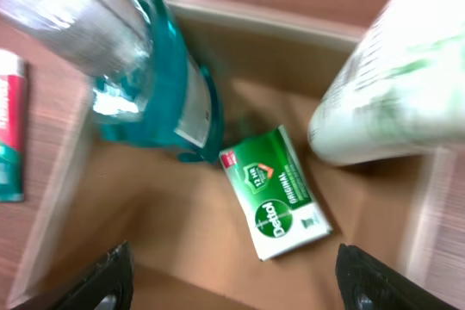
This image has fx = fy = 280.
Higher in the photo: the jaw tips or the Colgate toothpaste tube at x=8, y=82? In the photo, the Colgate toothpaste tube at x=8, y=82 appears higher than the jaw tips.
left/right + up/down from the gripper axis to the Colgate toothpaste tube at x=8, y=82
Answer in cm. Move 22.5 centimeters left and 2.4 centimeters up.
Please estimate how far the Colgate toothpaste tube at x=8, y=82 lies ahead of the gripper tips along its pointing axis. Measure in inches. Approximately 7.7 inches.
